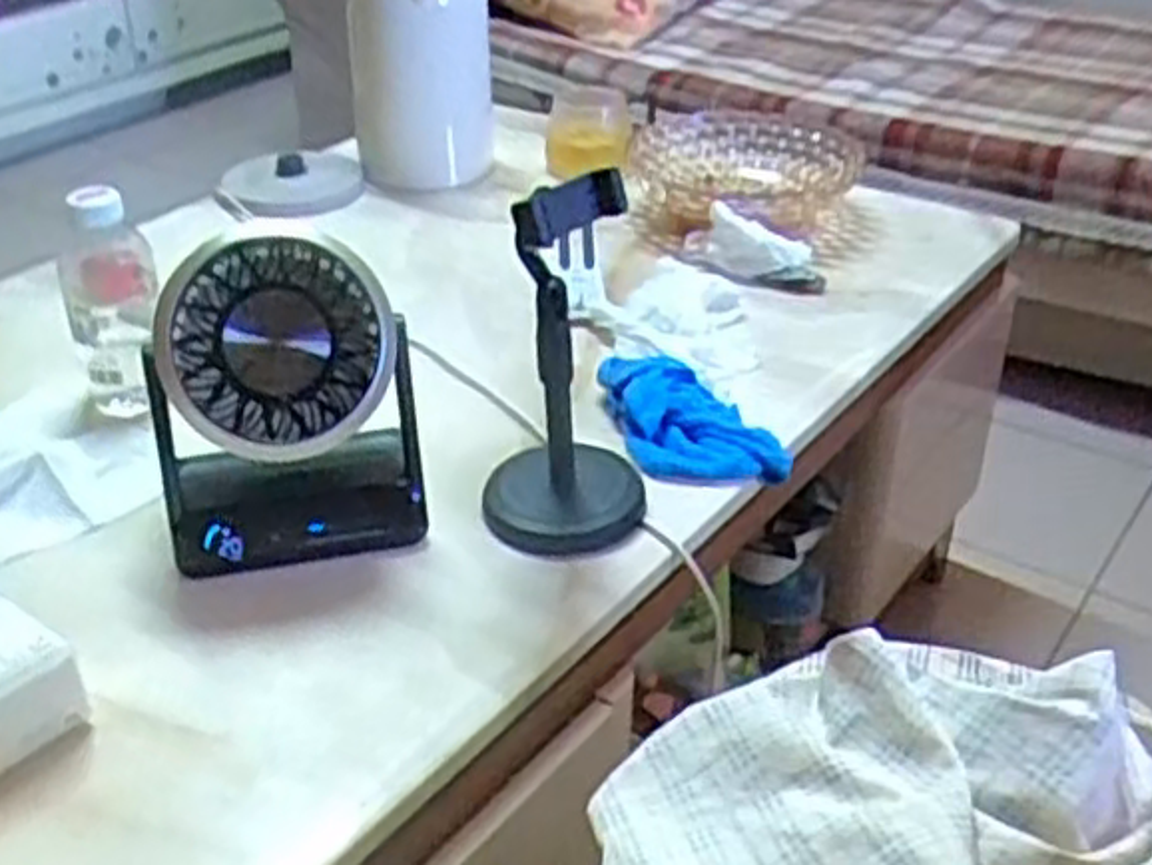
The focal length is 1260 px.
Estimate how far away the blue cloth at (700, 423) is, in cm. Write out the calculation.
Opposite edges: (609, 356), (770, 484)
Physical size ≈ 15.4 cm
Size in the image = √((770 − 609)² + (484 − 356)²) = 206 px
Distance = focal length × physical size ÷ size in the image = 1260 × 15.4 ÷ 206 = 94.2 cm
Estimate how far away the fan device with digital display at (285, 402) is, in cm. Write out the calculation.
Opposite edges: (257, 227), (308, 562)
Physical size ≈ 21.5 cm
Size in the image = √((308 − 257)² + (562 − 227)²) = 339 px
Distance = focal length × physical size ÷ size in the image = 1260 × 21.5 ÷ 339 = 79.9 cm
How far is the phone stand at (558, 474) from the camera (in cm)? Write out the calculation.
Opposite edges: (543, 186), (568, 556)
Physical size ≈ 23.5 cm
Size in the image = √((568 − 543)² + (556 − 186)²) = 371 px
Distance = focal length × physical size ÷ size in the image = 1260 × 23.5 ÷ 371 = 79.8 cm
